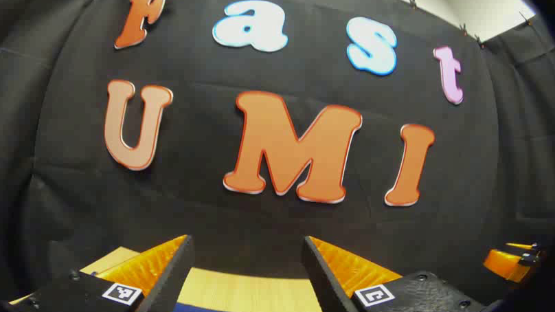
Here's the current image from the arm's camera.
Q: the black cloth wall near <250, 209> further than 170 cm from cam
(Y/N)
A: N
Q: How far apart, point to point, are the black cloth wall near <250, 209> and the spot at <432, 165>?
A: 66.3 cm
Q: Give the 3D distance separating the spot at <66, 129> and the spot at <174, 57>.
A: 53.8 cm
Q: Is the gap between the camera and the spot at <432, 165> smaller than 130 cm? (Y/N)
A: Y
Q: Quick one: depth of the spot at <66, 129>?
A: 53.7 cm
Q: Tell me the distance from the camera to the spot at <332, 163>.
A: 66.4 cm
